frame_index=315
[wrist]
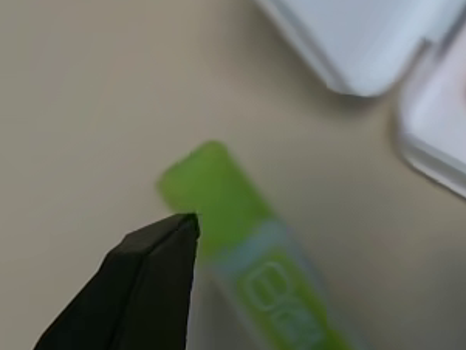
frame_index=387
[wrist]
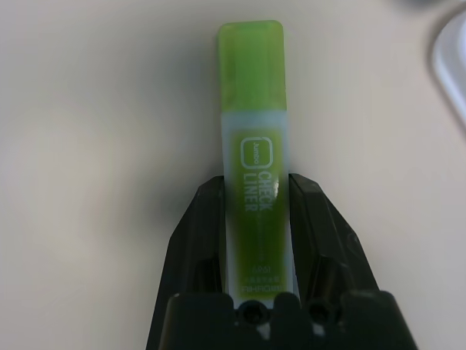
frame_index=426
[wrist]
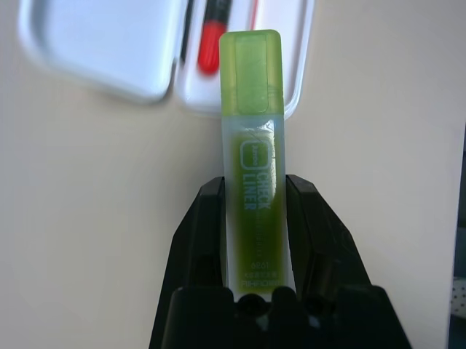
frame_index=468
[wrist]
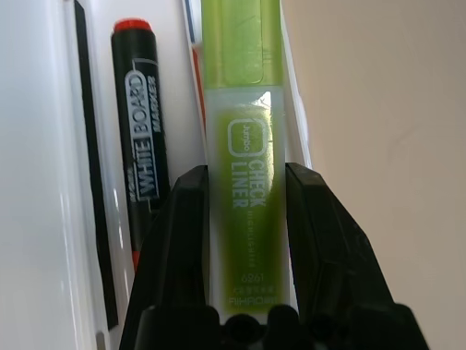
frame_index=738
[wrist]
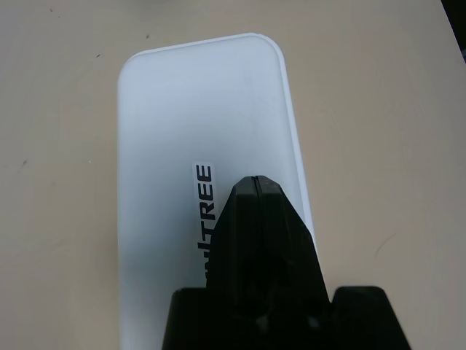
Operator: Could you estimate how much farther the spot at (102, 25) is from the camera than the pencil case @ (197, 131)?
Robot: 3.3 centimeters.
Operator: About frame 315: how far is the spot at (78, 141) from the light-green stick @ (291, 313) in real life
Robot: 9.5 centimeters.
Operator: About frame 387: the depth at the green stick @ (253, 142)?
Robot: 11.3 centimeters.
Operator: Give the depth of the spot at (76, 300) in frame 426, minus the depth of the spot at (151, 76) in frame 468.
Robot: 7.6 centimeters.
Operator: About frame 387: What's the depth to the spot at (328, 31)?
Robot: 12.1 centimeters.
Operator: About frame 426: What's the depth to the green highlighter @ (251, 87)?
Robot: 11.2 centimeters.
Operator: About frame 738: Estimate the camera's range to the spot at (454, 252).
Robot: 12.6 centimeters.
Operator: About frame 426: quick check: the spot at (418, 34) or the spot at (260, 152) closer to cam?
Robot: The spot at (260, 152).
